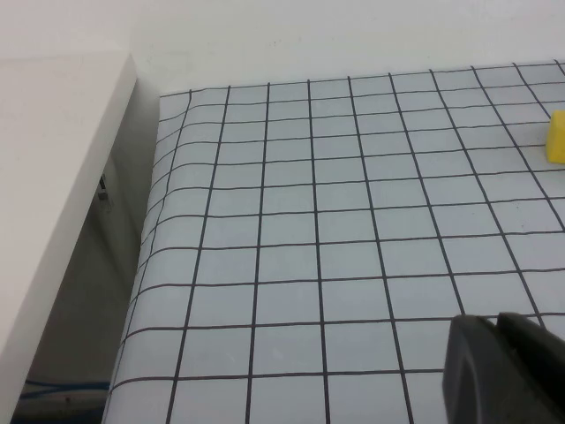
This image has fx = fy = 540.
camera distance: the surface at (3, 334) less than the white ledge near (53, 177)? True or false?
True

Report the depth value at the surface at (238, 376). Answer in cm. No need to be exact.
39

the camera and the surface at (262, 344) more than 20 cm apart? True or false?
True

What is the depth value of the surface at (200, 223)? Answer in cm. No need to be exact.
53

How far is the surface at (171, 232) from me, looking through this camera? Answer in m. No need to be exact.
0.52

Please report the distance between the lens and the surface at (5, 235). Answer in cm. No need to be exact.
48

